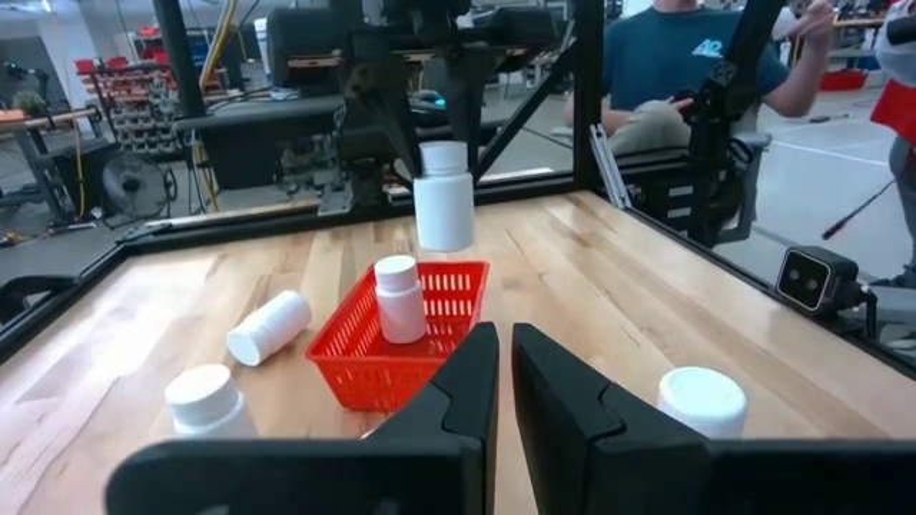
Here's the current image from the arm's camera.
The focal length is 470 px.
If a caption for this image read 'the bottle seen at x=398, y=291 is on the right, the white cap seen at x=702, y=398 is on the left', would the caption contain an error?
Yes
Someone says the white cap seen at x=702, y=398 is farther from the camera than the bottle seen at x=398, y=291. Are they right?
No
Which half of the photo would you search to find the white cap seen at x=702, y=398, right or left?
Right
